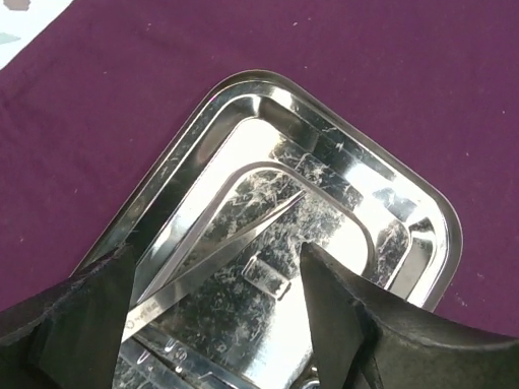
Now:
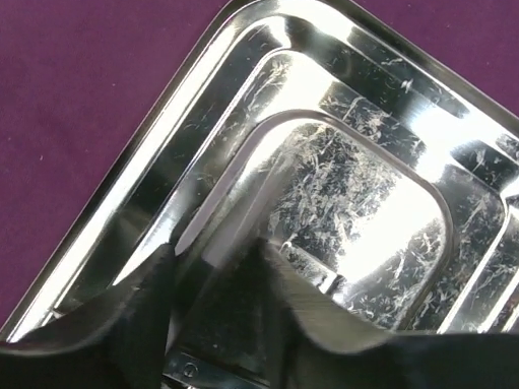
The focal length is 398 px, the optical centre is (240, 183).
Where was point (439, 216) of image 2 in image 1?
[363, 240]
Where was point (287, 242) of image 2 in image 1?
[253, 257]
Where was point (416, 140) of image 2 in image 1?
[347, 185]
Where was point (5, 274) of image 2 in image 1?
[42, 277]
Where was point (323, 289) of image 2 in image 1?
[279, 293]
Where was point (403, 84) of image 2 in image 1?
[337, 145]
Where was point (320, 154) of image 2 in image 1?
[278, 193]
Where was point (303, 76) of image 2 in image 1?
[267, 137]
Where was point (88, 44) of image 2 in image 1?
[114, 110]
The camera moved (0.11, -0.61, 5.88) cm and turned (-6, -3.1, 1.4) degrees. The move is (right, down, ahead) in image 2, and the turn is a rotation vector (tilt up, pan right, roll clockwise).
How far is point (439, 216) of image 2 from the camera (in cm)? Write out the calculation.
Match in image 1: (363, 240)
Lens distortion: small
With the camera's turn undone = (363, 240) rotated by (6, 3.1, -1.4) degrees = (387, 195)
Shift in x = 387 - 439 = -52 px
Pixels from centre = 387 - 240 = 147 px
Depth = (focal length × move right - pixels from centre × move ahead) / shift = (398 × 0.11 - 147 × 5.88) / (-52) = (43.78 - 864.36) / (-52) = -820.58 / (-52) = 15.8 cm
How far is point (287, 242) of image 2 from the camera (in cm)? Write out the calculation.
Match in image 1: (253, 257)
Lens distortion: small
With the camera's turn undone = (253, 257) rotated by (6, 3.1, -1.4) degrees = (276, 214)
Shift in y = 214 - 242 = -28 px
Pixels from centre = 214 - 183 = 31 px
Depth = (focal length × move down - pixels from centre × move ahead) / shift = (398 × (-0.61) - 31 × 5.88) / (-28) = (-242.78 - 182.28) / (-28) = -425.06 / (-28) = 15.2 cm
